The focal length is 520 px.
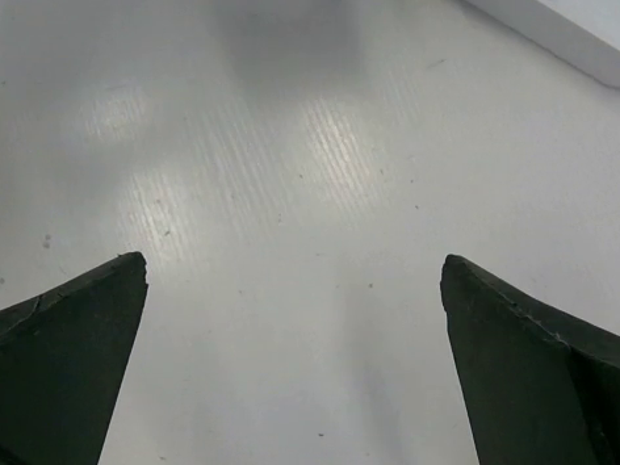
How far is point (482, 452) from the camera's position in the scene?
11.9cm

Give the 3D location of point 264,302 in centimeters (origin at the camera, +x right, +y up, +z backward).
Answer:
(-3.0, -4.7, -35.0)

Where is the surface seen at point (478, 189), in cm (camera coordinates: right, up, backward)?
(11.5, 2.9, -35.1)

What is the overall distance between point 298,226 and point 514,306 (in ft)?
0.832

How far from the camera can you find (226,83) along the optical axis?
0.355m

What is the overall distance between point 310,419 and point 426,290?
11.4 centimetres

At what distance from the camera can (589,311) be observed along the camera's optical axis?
34.8 cm

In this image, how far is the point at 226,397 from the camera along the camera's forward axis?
13.70 inches

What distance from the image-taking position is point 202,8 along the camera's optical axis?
0.357 metres

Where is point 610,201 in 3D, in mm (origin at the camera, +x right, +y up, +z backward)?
(205, 21, -350)

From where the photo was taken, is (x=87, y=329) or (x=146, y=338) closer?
(x=87, y=329)

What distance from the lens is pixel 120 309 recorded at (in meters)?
0.132

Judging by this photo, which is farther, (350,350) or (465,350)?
(350,350)

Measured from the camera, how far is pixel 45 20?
35.8 cm

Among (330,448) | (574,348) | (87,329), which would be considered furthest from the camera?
(330,448)

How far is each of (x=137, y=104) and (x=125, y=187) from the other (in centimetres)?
5.8

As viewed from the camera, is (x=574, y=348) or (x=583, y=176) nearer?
(x=574, y=348)

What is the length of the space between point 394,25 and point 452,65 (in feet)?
0.161

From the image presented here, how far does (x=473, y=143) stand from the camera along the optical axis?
35.2 centimetres

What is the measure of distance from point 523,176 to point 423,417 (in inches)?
6.88

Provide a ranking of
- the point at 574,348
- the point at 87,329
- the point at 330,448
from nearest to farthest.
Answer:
the point at 574,348
the point at 87,329
the point at 330,448

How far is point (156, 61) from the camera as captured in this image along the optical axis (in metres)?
0.356

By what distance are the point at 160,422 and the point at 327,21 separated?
0.296 metres
